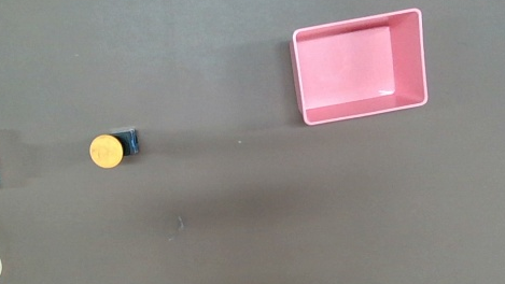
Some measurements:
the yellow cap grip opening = 0.037 m
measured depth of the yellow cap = 0.474 m
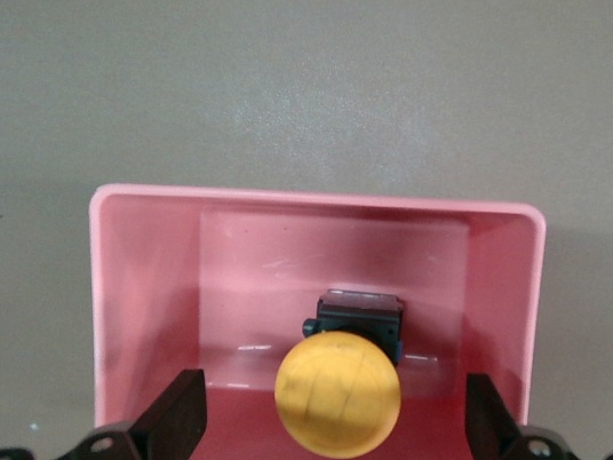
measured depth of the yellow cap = 0.131 m
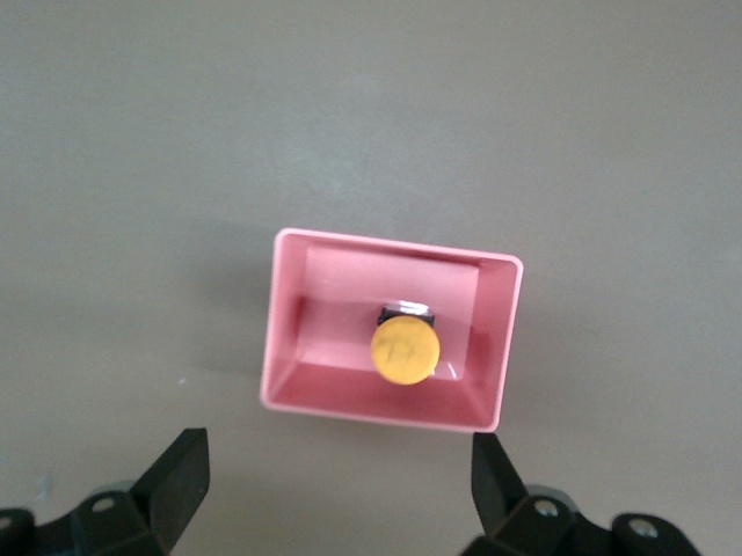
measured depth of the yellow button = 0.251 m
